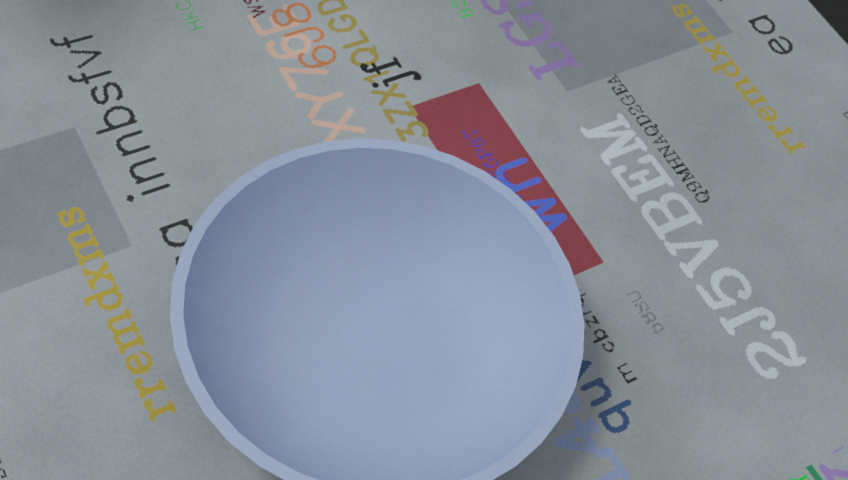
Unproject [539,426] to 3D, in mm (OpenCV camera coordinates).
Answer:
(26, 42, 261)

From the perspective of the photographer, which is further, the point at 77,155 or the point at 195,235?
the point at 77,155

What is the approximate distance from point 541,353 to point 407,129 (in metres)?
0.086

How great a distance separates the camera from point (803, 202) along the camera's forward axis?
0.342 meters

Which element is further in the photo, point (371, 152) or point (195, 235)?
point (371, 152)

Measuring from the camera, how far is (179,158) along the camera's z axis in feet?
1.037

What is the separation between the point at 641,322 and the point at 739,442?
0.040 metres

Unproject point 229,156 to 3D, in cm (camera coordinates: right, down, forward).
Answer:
(-5.4, -2.3, 31.9)

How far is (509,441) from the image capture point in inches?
10.40

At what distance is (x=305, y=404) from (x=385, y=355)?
0.080ft

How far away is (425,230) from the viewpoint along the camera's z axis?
0.304m

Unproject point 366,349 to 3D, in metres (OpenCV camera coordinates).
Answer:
(-0.014, 0.028, 0.289)

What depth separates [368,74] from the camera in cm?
34.3

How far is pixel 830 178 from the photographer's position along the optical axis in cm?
34.9

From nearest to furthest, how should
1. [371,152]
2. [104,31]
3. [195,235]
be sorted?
[195,235], [371,152], [104,31]

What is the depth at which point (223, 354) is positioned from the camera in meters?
0.273

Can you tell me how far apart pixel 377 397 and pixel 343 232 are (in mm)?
47

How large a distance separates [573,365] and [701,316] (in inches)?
2.38

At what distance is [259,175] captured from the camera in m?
0.286

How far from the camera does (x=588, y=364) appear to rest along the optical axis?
30.1 centimetres

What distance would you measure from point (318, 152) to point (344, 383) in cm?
5.9

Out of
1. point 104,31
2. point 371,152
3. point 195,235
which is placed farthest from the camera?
point 104,31
